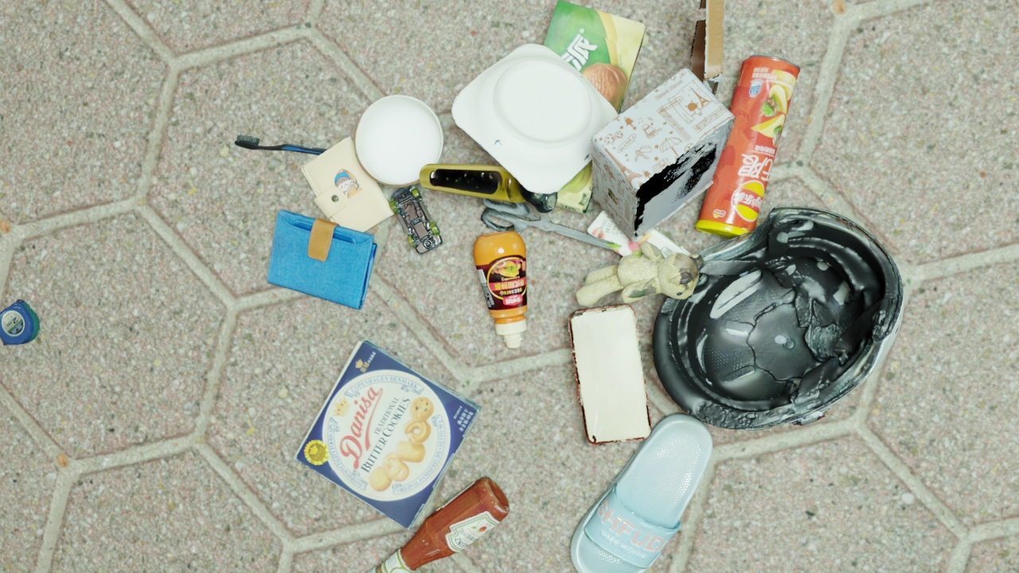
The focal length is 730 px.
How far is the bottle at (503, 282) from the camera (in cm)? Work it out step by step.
Edge pixels: (504, 231), (510, 348)
Physical size across the line of sight ~ 14.9 cm
Apparent size = sqrt((510 - 504)**2 + (348 - 231)**2) = 117 px
Distance from the camera = focal length * physical size / apparent size = 730 * 14.9 / 117 = 93.0 cm
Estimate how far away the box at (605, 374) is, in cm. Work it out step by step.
Edge pixels: (600, 306), (620, 441)
Physical size across the line of sight ~ 17.0 cm
Apparent size = sqrt((620 - 600)**2 + (441 - 306)**2) = 136 px
Distance from the camera = focal length * physical size / apparent size = 730 * 17.0 / 136 = 91.2 cm
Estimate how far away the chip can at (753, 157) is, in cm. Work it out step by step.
Edge pixels: (773, 56), (720, 236)
Physical size across the line of sight ~ 22.8 cm
Apparent size = sqrt((773 - 720)**2 + (236 - 56)**2) = 188 px
Distance from the camera = focal length * physical size / apparent size = 730 * 22.8 / 188 = 88.5 cm
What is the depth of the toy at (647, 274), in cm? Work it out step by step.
Edge pixels: (578, 289), (698, 279)
Physical size across the line of sight ~ 14.2 cm
Apparent size = sqrt((698 - 578)**2 + (289 - 279)**2) = 120 px
Distance from the camera = focal length * physical size / apparent size = 730 * 14.2 / 120 = 86.4 cm
